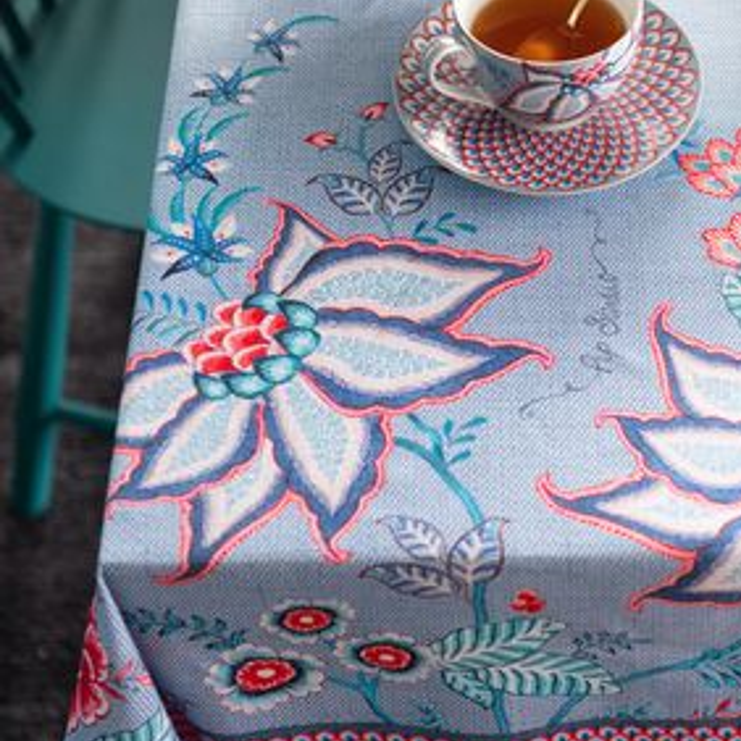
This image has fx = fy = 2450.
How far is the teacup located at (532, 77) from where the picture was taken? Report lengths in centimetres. 128.9 cm
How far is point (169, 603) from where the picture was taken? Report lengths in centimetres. 118.1 cm
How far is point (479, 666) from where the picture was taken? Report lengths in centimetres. 122.7 cm
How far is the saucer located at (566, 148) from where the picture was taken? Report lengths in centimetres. 132.2 cm
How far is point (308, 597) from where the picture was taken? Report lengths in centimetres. 118.5 cm
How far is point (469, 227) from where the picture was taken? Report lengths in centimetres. 129.6 cm
